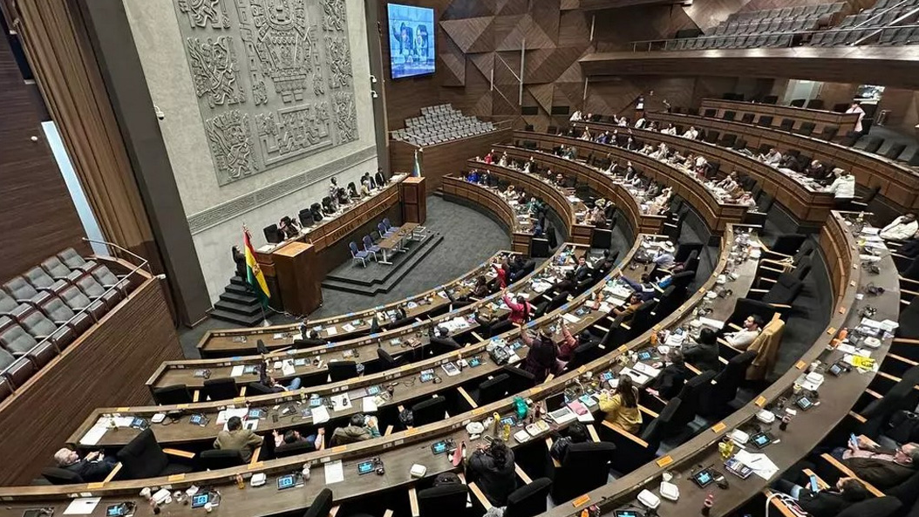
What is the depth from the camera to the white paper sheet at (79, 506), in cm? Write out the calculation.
Edges: (63, 513), (100, 497)
Actual size across the view: about 38.0 cm
Apparent size = sqrt((100 - 63)^2 + (513 - 497)^2) = 40 px
Focal length: about 440 px
Depth = focal length * actual size / apparent size = 440 * 38.0 / 40 = 418.0 cm
